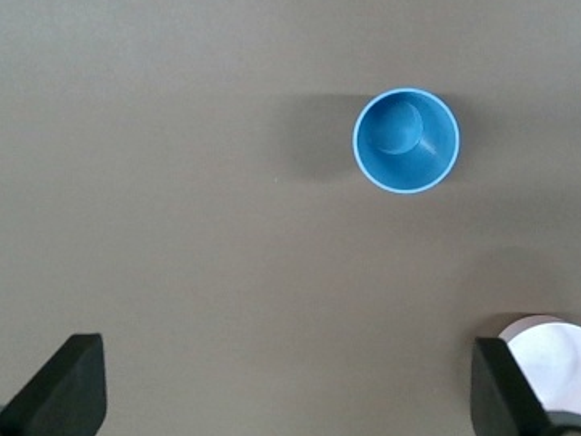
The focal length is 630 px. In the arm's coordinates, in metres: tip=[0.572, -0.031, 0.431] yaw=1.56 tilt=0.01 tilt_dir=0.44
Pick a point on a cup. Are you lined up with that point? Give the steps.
Cup: at (406, 142)
Going straight down, the gripper lands at: (314, 158)
Error right in the picture: about 0.087 m
Error up in the picture: about 0.016 m
Picture right, in the arm's axes = (cos(yaw), sin(yaw)) = (cos(1.56), sin(1.56)) = (0.011, 1.000)
Picture up, in the arm's axes = (-sin(yaw), cos(yaw)) = (-1.000, 0.011)
Move = error right * picture right + error up * picture up = 0.087 * (0.011, 1.000) + 0.016 * (-1.000, 0.011) = (-0.015, 0.087) m
New position = tip + move = (0.572, -0.031) + (-0.015, 0.087) = (0.557, 0.056) m
Distance to move = sqrt((-0.015)^2 + 0.087^2) = 0.088 m
Lined up (within 0.02 m)? 0.088 >= 0.02, so no
